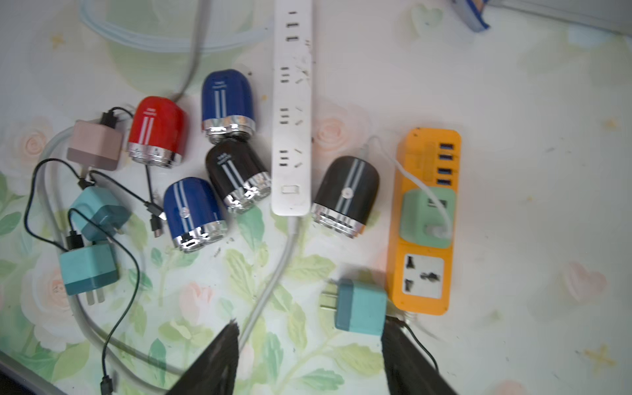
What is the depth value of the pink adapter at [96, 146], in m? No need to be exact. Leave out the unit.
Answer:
0.25
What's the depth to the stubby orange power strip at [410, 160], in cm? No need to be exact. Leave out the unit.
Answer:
21
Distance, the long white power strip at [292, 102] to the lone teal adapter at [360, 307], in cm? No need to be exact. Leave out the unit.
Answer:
20
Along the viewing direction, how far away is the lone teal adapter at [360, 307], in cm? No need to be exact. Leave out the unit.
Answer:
21
